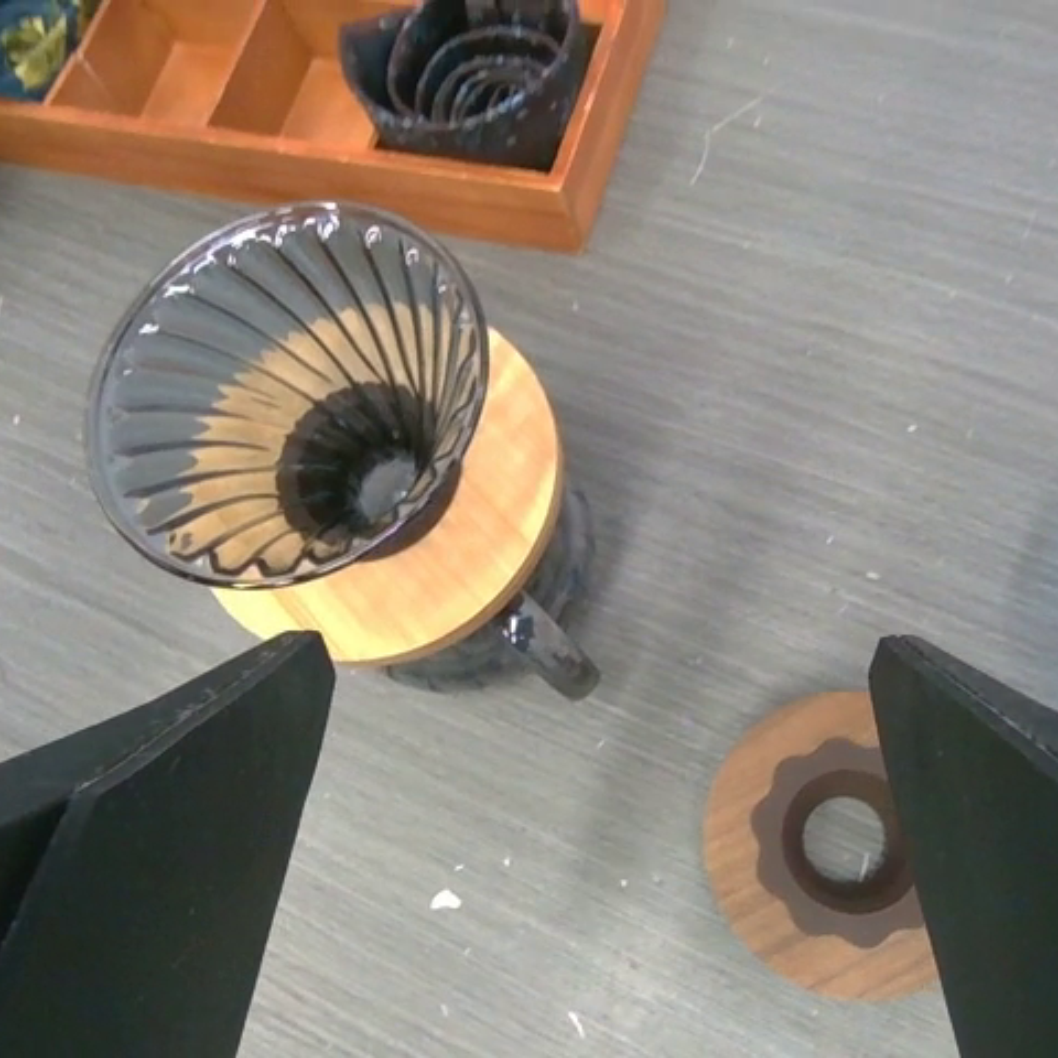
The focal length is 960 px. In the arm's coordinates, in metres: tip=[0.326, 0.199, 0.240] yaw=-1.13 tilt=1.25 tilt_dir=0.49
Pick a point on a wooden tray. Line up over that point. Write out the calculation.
Wooden tray: pixel (243, 71)
Going straight down, the gripper lands at: (685, 806)
Offset right in the image ≈ -0.194 m
Offset up in the image ≈ 0.328 m
Image right, in the arm's axes = (cos(yaw), sin(yaw)) = (cos(-1.13), sin(-1.13)) = (0.427, -0.904)
Image up, in the arm's axes = (-sin(yaw), cos(yaw)) = (0.904, 0.427)
Move = offset right × image right + offset up × image up = -0.194 × (0.427, -0.904) + 0.328 × (0.904, 0.427) = (0.214, 0.315) m
Target = tip + move = (0.326, 0.199) + (0.214, 0.315) = (0.540, 0.514) m
Distance to move = √(0.214² + 0.315²) = 0.381 m
Lined up already (within 0.02 m)? 0.381 ≥ 0.02, so no
